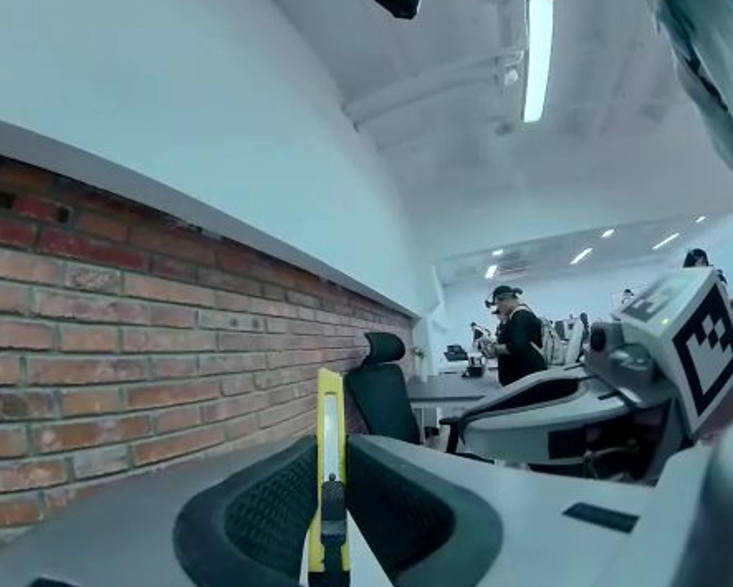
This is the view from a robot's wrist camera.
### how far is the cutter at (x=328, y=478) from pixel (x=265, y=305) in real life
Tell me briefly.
I get 2.6 feet.

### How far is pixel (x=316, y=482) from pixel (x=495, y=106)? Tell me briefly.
Best guess: 10.6 feet.

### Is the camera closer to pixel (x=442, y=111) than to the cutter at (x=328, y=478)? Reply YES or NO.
NO

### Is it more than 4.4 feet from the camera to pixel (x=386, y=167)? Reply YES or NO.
YES

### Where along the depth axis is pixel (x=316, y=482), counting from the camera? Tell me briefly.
Maybe 0.3 feet.

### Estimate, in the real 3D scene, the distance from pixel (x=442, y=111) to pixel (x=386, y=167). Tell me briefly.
I'd say 2.9 feet.

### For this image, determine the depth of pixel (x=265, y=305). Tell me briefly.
Pixel (x=265, y=305) sits about 2.7 feet away.

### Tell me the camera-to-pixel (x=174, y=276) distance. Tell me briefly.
Around 1.7 feet.

